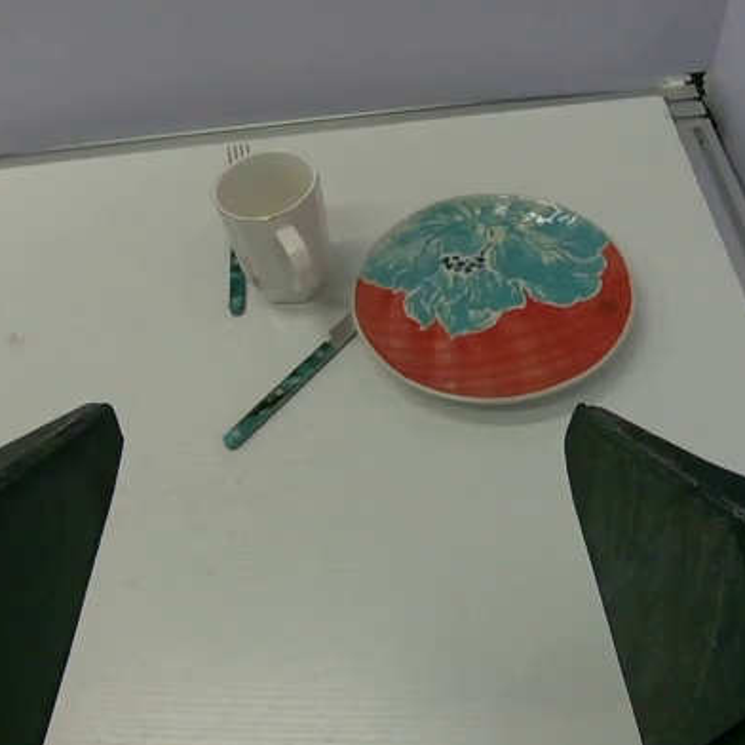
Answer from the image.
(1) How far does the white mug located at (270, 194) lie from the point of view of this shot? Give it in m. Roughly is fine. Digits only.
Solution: 0.61
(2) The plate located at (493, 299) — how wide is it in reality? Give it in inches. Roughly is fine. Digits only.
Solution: 8
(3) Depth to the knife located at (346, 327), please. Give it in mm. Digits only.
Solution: 611
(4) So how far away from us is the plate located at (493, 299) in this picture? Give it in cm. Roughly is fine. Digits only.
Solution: 59
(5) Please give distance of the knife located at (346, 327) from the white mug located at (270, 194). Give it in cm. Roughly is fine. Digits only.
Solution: 12
